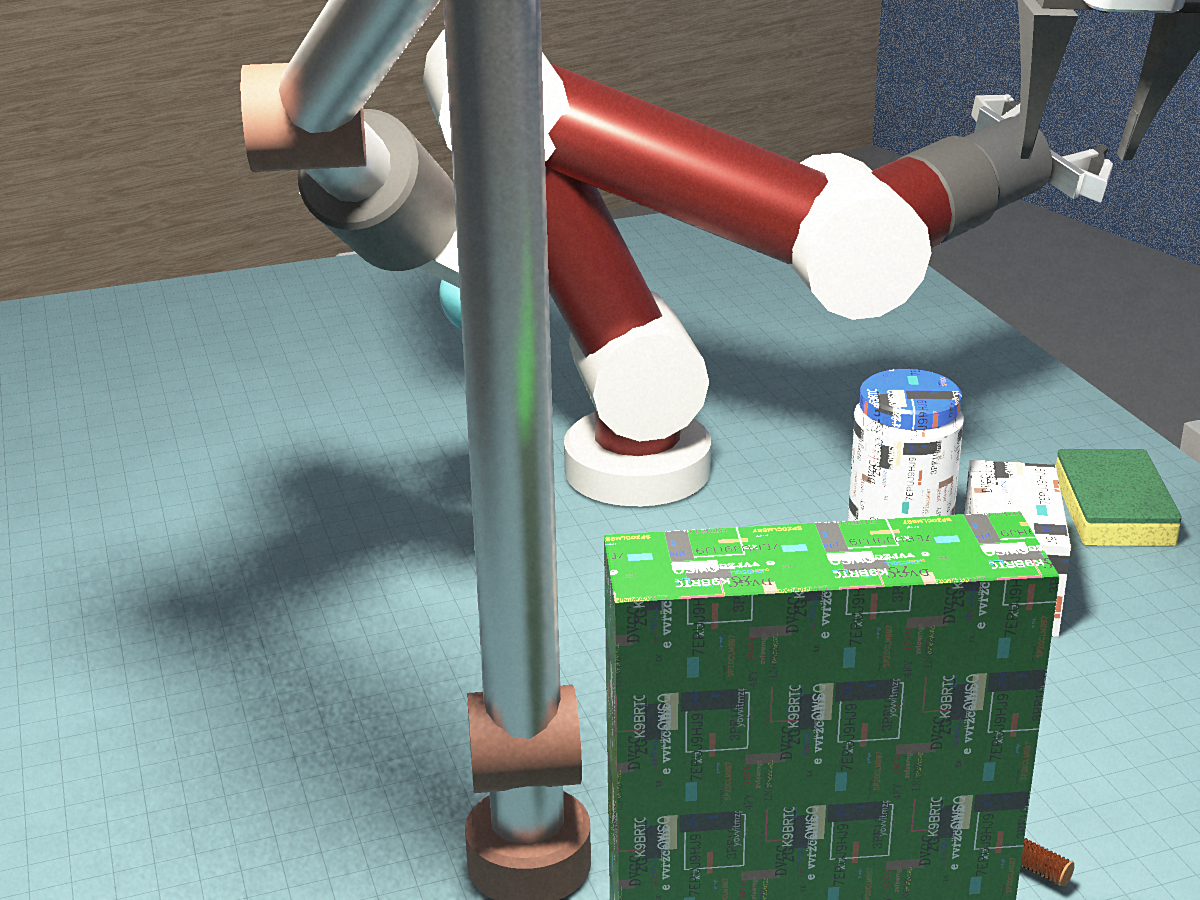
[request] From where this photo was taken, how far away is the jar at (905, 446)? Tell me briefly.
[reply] Close to 3.8 feet.
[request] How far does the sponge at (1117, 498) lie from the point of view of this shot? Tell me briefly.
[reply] Around 4.2 feet.
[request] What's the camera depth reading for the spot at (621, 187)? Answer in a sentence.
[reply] It's roughly 3.9 feet from the lens.
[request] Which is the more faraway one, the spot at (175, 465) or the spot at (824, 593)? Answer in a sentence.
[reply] That's the spot at (175, 465).
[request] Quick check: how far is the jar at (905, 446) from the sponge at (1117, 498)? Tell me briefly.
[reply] Approximately 0.7 feet.
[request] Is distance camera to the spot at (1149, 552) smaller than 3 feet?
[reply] No.
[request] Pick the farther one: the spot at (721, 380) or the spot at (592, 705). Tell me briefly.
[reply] The spot at (721, 380), I'd say.
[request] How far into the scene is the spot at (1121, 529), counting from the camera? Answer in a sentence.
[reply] That's 4.1 feet.
